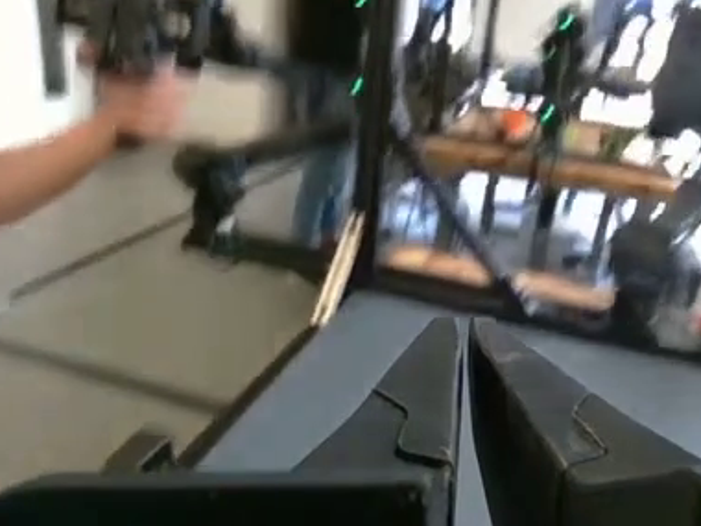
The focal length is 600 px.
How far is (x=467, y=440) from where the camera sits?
0.536 meters

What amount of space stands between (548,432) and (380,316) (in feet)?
2.405

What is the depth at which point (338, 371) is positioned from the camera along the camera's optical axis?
0.668 metres

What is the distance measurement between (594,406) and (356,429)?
0.095 feet

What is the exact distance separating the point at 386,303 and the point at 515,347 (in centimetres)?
74.4

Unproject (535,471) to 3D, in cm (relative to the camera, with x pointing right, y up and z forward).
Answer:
(2.0, -2.3, 6.5)

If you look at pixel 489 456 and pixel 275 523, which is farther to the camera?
pixel 489 456

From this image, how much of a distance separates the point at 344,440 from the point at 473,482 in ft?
1.559

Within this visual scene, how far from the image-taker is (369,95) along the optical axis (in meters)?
0.784

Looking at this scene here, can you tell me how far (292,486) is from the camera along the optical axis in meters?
0.038

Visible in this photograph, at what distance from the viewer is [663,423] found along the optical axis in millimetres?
602

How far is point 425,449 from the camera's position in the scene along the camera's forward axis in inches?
2.47

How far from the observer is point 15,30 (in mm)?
3333

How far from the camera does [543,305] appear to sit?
2.727ft

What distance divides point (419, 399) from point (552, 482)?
20 millimetres

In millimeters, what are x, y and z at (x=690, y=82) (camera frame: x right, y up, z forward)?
(317, 169, 525)

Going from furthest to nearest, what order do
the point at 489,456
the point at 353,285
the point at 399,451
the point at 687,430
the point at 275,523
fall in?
the point at 353,285
the point at 687,430
the point at 489,456
the point at 399,451
the point at 275,523

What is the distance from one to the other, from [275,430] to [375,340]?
0.202 metres

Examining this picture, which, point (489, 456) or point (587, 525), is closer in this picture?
point (587, 525)

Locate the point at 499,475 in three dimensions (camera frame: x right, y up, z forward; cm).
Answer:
(2.1, -2.9, 8.2)

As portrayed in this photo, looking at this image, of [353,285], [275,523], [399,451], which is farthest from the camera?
[353,285]

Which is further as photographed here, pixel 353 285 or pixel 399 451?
pixel 353 285

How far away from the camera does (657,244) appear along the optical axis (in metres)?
0.680
